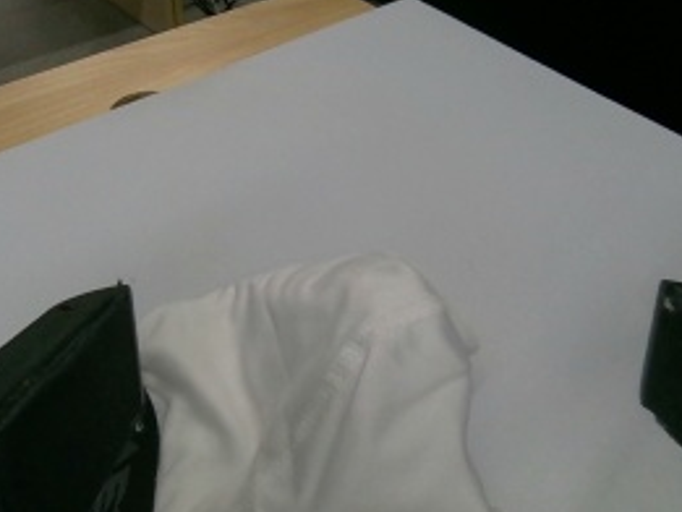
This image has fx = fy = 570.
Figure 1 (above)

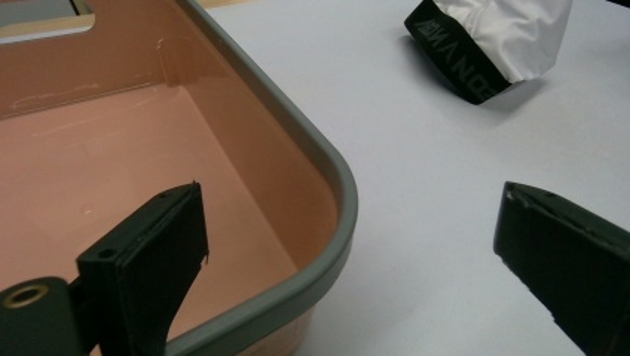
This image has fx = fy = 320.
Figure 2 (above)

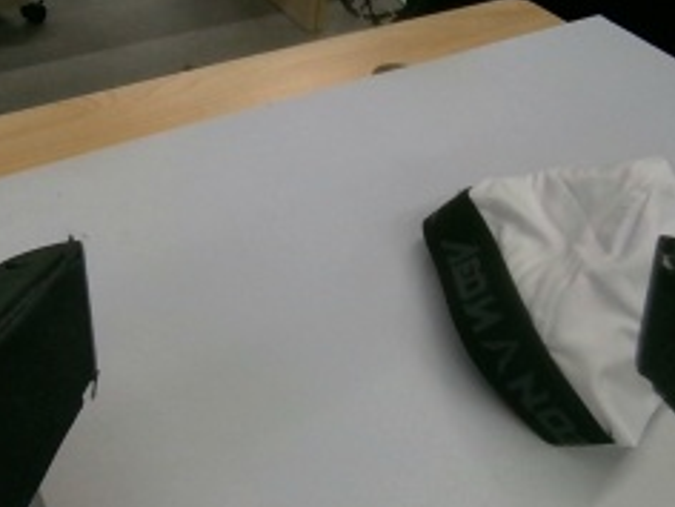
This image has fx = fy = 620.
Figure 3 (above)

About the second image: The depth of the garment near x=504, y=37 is 10.1 inches.
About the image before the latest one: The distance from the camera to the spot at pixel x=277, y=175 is 6.2 inches.
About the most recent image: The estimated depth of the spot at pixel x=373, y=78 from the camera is 20.0 inches.
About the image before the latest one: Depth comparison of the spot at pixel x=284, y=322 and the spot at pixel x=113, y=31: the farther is the spot at pixel x=113, y=31.
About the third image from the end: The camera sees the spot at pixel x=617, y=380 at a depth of 9.9 inches.
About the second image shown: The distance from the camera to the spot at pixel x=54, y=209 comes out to 7.6 inches.
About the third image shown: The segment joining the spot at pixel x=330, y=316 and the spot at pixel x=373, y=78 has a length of 9.7 inches.
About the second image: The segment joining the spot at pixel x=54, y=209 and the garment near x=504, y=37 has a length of 13.4 inches.
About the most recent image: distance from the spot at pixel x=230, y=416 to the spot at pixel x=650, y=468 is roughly 7.9 inches
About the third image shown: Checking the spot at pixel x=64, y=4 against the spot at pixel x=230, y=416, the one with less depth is the spot at pixel x=230, y=416.
